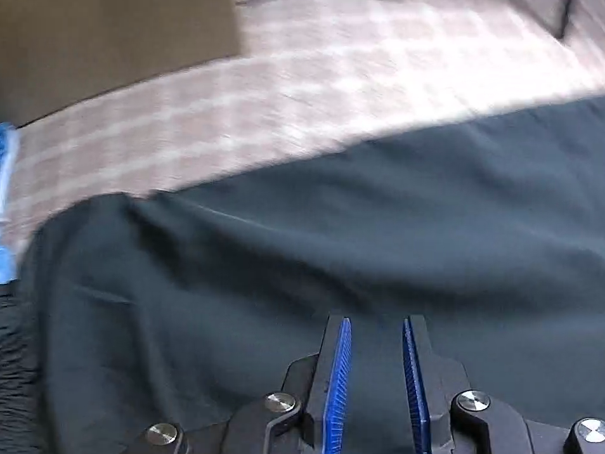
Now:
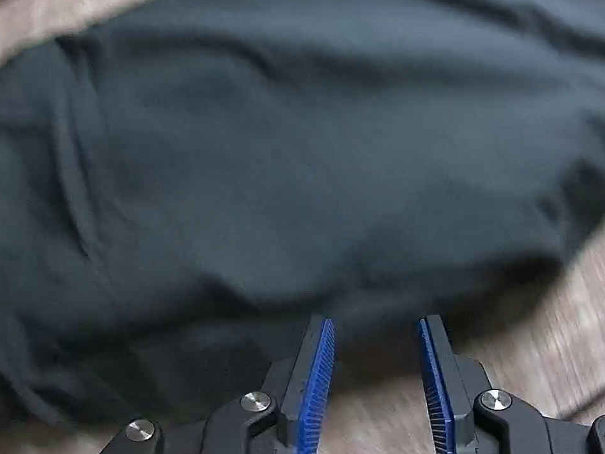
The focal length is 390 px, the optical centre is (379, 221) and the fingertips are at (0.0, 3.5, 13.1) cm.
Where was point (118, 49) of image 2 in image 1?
[199, 244]
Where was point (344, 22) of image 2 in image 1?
[419, 233]
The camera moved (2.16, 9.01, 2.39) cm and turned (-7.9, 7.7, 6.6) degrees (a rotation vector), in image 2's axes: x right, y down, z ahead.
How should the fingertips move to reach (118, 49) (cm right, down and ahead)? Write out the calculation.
In image 1: (199, 244)
Lens distortion: too large to triangulate
Depth by eye: about 15.6 cm
Right of the camera: about -13.7 cm
Down from the camera: about -9.1 cm
Offset = (right, down, depth) - fingertips = (-13.7, -9.1, 15.6) - (0.0, 3.5, 13.1) = (-13.7, -12.6, 2.5) cm
Between the fingers? no
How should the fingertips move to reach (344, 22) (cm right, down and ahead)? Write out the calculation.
In image 1: (419, 233)
Lens distortion: too large to triangulate
Depth by eye: about 19.1 cm
Right of the camera: about -1.9 cm
Down from the camera: about -10.8 cm
Offset = (right, down, depth) - fingertips = (-1.9, -10.8, 19.1) - (0.0, 3.5, 13.1) = (-1.9, -14.3, 6.0) cm
Between the fingers? no
